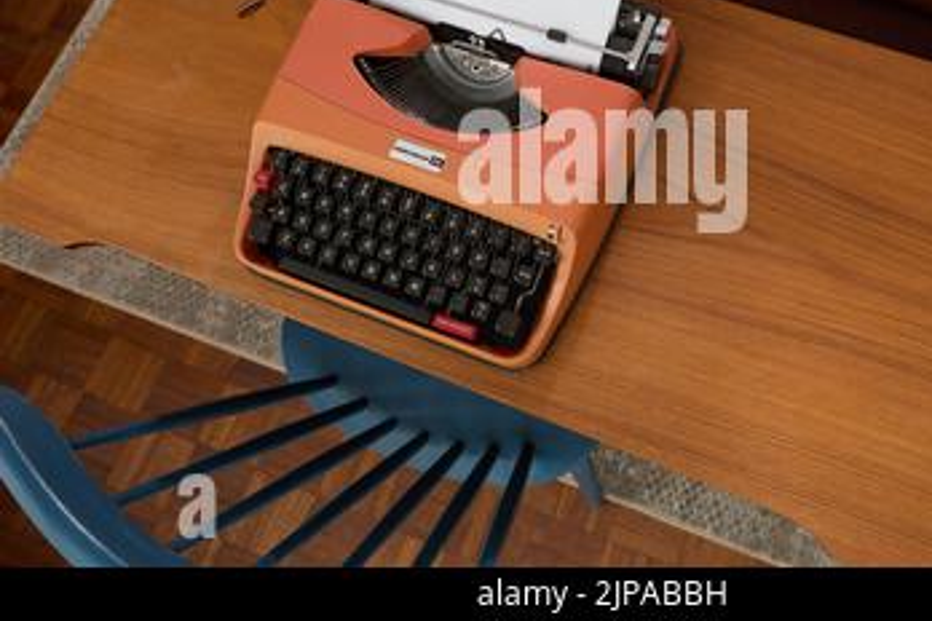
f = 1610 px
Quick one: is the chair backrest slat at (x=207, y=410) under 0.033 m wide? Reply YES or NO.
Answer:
YES
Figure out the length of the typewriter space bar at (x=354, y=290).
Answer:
Approximately 0.14 m
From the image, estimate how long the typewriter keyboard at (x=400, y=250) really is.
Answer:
Approximately 0.26 m
